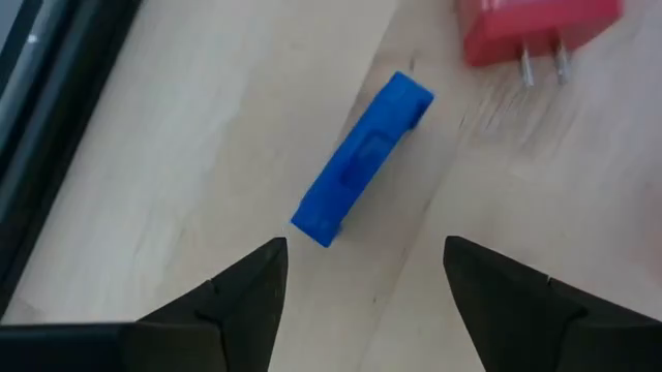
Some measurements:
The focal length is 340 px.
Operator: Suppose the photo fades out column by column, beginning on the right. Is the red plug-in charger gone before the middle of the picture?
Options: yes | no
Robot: yes
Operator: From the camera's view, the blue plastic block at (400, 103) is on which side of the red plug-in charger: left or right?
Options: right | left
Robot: left
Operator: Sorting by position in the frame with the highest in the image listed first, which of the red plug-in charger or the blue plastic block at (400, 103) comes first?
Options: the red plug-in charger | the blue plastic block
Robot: the red plug-in charger
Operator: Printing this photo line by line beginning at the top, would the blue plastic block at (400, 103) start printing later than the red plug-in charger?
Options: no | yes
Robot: yes
